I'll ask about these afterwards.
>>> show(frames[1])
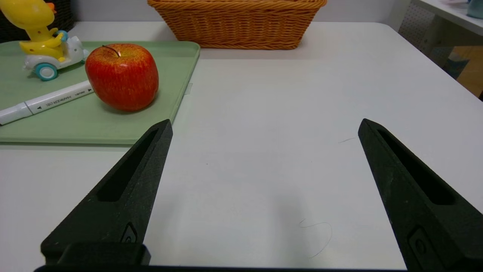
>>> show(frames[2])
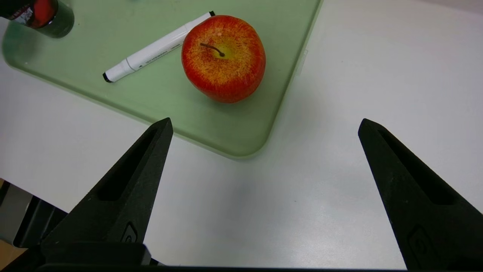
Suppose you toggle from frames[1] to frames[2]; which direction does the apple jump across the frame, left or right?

right

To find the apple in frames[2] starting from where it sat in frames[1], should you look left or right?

right

